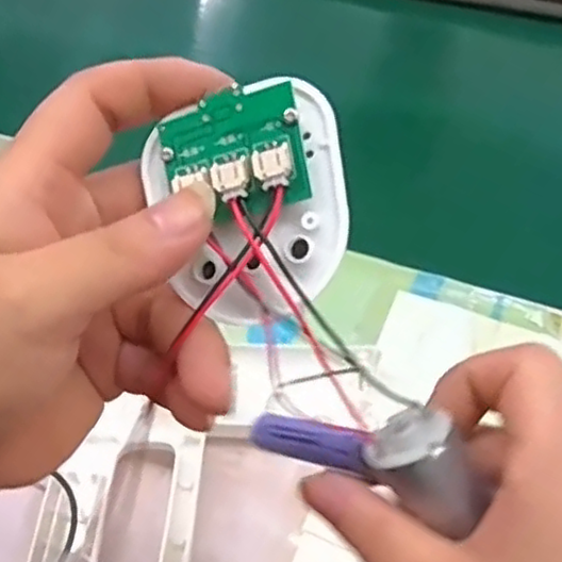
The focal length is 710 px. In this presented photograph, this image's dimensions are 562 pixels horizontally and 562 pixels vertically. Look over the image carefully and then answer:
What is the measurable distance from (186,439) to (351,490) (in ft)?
0.741

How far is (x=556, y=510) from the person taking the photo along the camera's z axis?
17.9cm

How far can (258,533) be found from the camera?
0.401 meters

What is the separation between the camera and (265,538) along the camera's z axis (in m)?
0.400

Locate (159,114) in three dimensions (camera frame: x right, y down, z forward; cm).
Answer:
(-3.3, -4.3, 19.1)

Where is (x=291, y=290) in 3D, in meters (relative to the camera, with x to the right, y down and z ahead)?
(0.001, 0.003, 0.182)

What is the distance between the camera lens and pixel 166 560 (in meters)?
0.356

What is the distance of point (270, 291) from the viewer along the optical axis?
0.181 m

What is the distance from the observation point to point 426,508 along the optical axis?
19.7 cm

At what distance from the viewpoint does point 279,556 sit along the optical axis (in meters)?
0.395

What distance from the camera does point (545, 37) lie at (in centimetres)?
87.9

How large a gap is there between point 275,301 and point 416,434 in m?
0.053

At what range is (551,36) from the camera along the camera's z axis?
34.59 inches

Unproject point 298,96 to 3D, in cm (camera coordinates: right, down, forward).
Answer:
(0.2, -4.3, 18.1)
